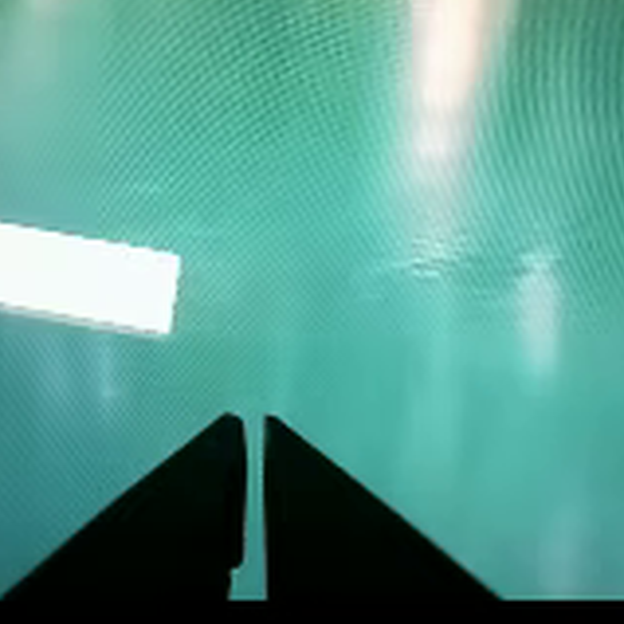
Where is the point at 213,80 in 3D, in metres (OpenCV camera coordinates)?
(-0.038, -0.090, 0.349)

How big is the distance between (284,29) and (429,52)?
0.183ft

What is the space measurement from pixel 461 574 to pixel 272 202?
0.856 feet

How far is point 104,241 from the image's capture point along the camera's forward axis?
0.357m

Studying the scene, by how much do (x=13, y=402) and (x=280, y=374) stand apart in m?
0.113

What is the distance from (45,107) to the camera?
0.352 meters

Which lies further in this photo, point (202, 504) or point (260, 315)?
point (260, 315)

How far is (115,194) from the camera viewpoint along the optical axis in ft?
1.167

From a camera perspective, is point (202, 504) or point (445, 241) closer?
point (202, 504)

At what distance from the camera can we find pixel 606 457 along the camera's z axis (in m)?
0.365

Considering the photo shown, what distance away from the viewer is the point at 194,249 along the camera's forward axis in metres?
0.357

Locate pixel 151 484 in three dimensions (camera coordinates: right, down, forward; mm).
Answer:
(-23, 25, 130)

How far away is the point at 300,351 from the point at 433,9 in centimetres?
14.0

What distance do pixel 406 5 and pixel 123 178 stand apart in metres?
0.127

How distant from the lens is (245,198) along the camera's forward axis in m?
0.355

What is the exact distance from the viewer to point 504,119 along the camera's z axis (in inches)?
13.77

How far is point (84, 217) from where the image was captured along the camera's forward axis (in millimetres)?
357

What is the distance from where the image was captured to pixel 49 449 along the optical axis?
1.211 ft

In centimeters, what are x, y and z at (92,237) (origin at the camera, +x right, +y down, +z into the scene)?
(-8.9, -3.0, 35.8)

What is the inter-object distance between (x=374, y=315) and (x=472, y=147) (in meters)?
0.075
